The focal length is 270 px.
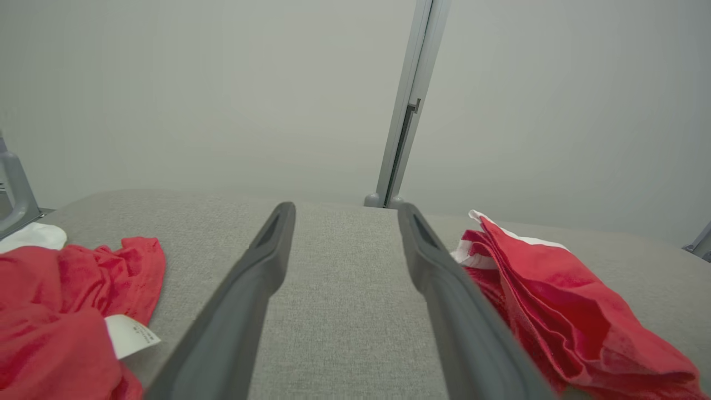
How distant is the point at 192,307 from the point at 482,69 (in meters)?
0.698

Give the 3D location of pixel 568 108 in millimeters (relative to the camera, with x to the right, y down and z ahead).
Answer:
(531, -208, 658)

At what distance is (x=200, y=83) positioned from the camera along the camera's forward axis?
625 mm

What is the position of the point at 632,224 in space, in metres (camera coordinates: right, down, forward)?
(0.871, 0.099, 0.813)

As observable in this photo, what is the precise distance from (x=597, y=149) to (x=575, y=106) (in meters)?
0.150

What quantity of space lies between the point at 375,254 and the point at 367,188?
17.37 inches

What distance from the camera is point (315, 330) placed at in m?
0.226

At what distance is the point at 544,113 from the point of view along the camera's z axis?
0.664 m

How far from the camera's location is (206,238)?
315mm

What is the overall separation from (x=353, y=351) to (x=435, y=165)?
1.963ft

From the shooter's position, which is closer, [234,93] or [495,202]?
[234,93]

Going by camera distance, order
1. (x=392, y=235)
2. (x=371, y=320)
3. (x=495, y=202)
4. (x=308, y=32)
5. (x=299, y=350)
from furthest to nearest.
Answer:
(x=495, y=202) > (x=308, y=32) > (x=392, y=235) > (x=371, y=320) > (x=299, y=350)

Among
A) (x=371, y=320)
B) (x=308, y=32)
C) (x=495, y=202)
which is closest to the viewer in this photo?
(x=371, y=320)

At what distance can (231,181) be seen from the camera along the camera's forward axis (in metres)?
0.745

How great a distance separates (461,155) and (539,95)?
0.737 ft

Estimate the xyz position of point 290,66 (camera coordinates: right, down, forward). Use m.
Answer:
(-0.143, -0.283, 0.612)

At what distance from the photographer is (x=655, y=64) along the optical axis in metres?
0.605

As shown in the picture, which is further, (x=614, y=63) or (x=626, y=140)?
(x=626, y=140)

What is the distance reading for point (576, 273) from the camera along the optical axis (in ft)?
0.825

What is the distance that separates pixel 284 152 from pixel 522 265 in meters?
0.593

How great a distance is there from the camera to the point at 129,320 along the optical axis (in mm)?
175

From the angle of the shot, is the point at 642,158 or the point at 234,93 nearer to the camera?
the point at 234,93

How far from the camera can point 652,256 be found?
0.426 metres
